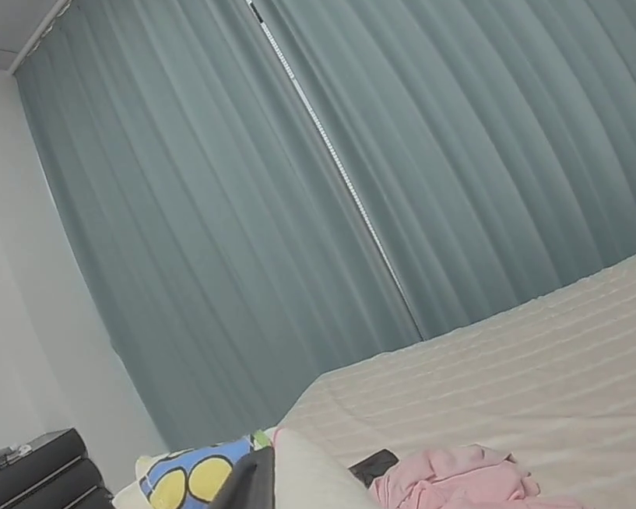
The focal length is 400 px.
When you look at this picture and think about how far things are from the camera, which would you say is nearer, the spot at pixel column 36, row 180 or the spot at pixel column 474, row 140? The spot at pixel column 474, row 140, it seems.
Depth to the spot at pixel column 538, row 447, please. Depth: 54 centimetres.
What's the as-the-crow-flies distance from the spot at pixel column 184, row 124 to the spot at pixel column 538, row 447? 179 centimetres or so.
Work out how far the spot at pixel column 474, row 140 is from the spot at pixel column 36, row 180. ~240 centimetres
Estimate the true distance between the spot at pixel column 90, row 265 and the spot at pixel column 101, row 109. Somewhere around 91 centimetres.
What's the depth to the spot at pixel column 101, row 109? 193 centimetres, roughly.
